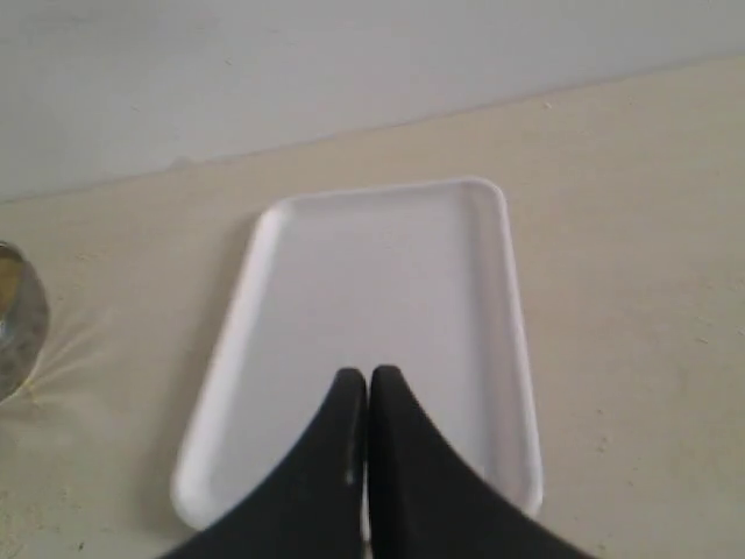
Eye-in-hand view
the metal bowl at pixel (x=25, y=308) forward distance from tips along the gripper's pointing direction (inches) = 9.5
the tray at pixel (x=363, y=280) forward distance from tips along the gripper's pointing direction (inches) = 11.1
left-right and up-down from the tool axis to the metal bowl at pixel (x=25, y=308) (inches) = 8.7 left, 3.6 down
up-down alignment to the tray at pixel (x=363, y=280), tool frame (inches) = 3.5 down
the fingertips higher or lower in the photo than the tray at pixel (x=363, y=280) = lower
